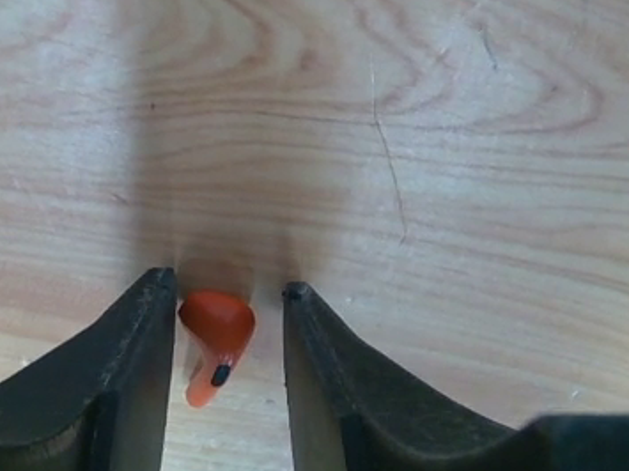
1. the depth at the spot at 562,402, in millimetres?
174 mm
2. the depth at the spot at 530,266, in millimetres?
154 mm
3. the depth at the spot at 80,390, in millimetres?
81 mm
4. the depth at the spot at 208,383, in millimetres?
156 mm
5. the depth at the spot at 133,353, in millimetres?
95 mm
